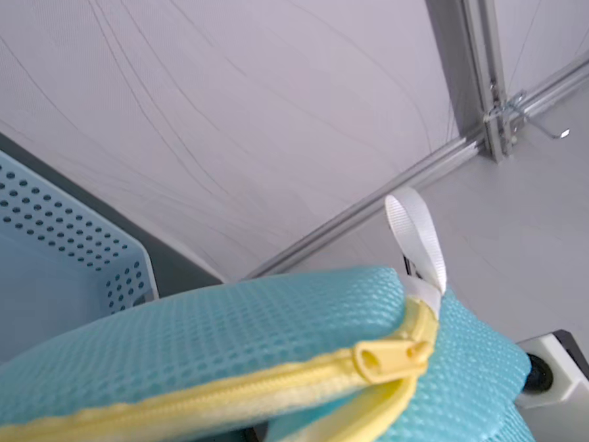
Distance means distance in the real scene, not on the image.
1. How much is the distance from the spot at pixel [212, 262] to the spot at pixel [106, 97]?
Approximately 42.7 cm.
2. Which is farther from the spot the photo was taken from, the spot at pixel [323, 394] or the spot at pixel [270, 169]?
It would be the spot at pixel [270, 169].
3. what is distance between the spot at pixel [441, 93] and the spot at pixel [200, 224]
I'd say 45.4 cm.
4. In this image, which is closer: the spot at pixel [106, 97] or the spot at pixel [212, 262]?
The spot at pixel [106, 97].
